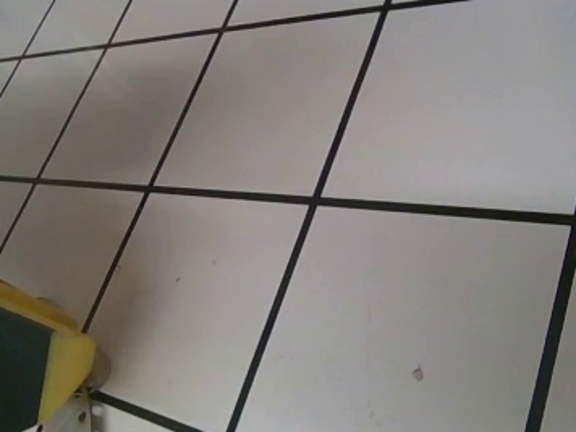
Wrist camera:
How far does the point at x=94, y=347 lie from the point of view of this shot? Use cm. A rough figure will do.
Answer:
From where the picture was taken, the point at x=94, y=347 is about 25 centimeters away.
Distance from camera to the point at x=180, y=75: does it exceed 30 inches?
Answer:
no
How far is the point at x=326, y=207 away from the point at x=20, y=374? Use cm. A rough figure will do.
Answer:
Measured point to point, the point at x=326, y=207 and the point at x=20, y=374 are 13 centimeters apart.
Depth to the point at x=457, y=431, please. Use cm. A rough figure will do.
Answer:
The point at x=457, y=431 lies at roughly 19 centimeters from the camera.
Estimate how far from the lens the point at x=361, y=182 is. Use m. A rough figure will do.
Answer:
The z-distance from the camera to the point at x=361, y=182 is 0.25 meters.
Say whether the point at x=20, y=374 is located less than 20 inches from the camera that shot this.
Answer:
yes
